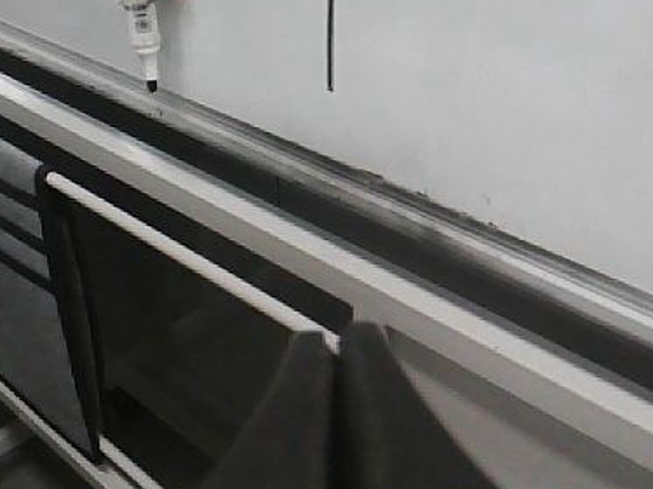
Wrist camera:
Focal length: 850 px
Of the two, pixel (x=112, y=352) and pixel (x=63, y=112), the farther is pixel (x=112, y=352).
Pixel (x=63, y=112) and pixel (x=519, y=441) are 350 millimeters apart.
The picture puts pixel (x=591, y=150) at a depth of 287 millimeters.
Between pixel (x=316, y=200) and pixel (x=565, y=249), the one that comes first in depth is pixel (x=565, y=249).
